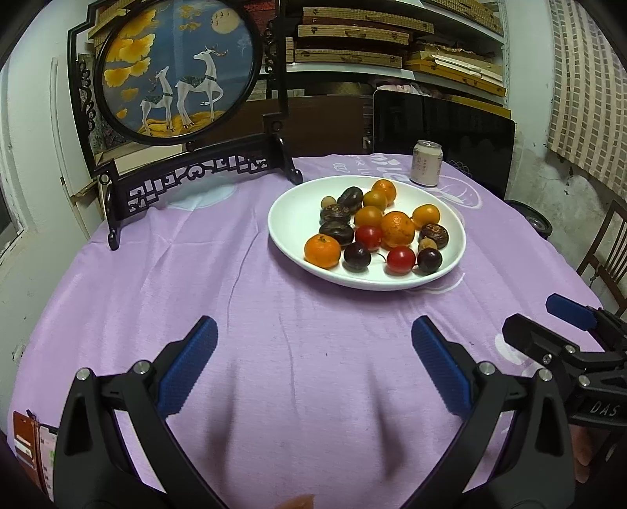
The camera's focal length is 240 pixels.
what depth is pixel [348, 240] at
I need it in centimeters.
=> 27.4 centimeters
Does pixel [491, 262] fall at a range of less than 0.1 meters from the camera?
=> no
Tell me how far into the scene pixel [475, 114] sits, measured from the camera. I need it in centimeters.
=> 90.9 centimeters
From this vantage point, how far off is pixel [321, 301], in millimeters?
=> 233 millimeters
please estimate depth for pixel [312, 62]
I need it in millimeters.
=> 864 millimeters
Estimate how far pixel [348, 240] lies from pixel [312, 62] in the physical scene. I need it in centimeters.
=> 103.1 centimeters
